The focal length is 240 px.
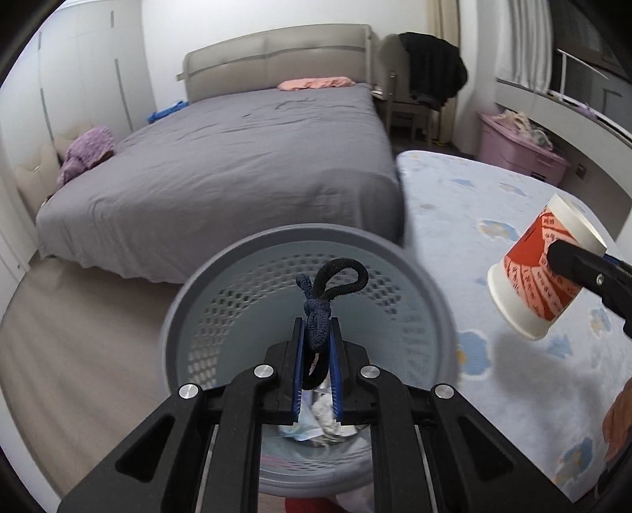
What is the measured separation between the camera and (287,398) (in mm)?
67

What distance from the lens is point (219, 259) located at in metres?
0.252

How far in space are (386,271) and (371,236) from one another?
4.1 cm

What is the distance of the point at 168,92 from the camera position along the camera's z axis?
1.919 meters

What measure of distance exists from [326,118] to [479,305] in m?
0.599

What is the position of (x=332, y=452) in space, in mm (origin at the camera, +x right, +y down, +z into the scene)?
(23, 278, 276)

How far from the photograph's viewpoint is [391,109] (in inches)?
51.26

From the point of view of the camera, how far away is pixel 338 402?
0.067 metres

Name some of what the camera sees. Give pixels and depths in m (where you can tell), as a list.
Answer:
- pink storage box (518, 150)
- black jacket (430, 75): 0.907 m
- grey bed (236, 157): 0.419 m
- grey perforated bin (236, 299): 0.289 m
- dark knotted hair tie (330, 290)
- cup (541, 272)

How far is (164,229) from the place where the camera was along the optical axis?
43.9 centimetres

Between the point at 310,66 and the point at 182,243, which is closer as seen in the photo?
the point at 182,243

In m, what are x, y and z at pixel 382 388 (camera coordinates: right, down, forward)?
(0.021, 0.040, 0.068)

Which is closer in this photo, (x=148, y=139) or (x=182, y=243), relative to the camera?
(x=182, y=243)

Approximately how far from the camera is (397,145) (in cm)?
166.3

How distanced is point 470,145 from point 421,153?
4.820 feet

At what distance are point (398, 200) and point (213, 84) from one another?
2451mm

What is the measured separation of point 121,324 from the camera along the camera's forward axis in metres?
0.726

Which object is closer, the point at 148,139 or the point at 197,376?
the point at 197,376
